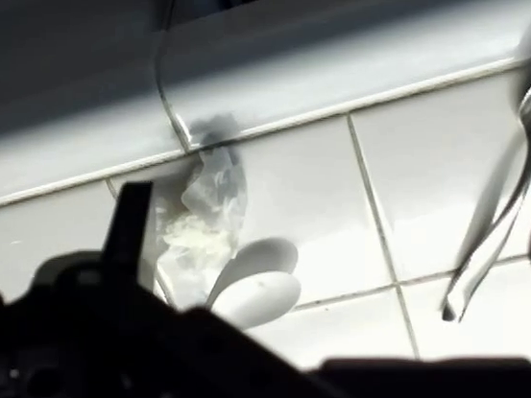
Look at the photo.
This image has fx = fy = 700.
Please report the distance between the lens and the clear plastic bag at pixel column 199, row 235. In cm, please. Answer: 31.5
